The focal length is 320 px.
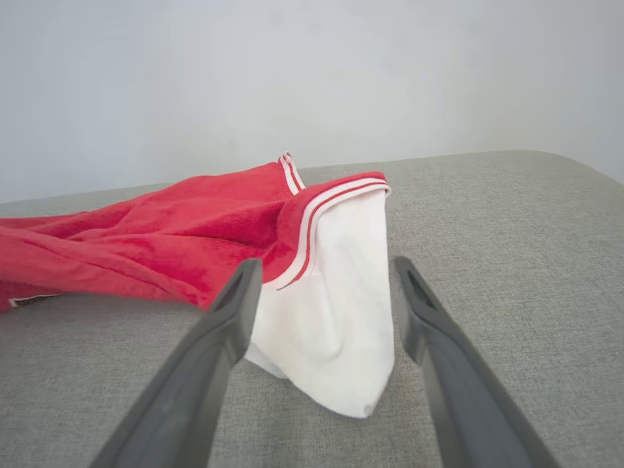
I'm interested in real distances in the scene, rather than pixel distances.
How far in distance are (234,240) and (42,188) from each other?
57.9cm

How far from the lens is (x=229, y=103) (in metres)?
0.540

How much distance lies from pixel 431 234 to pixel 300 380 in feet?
0.513

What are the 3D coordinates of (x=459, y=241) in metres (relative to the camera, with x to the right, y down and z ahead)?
(0.115, 0.006, 0.241)

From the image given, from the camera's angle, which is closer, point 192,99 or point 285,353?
point 285,353

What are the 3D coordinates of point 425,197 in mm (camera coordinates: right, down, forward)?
(110, -36, 306)

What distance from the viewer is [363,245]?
17.9 cm

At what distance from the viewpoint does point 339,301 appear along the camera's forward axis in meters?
0.170

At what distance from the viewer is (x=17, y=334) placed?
21.1 cm

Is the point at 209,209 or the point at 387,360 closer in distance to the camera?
the point at 387,360

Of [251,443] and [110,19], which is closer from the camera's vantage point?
[251,443]

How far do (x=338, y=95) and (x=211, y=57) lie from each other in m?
0.200

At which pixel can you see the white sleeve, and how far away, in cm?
[336, 325], 16.7 cm

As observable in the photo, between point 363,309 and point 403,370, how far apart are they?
3.9cm

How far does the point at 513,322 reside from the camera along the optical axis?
17.4 cm

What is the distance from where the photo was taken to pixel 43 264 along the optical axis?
9.04 inches

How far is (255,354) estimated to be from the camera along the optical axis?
0.572 feet

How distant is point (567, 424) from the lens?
12.7 cm
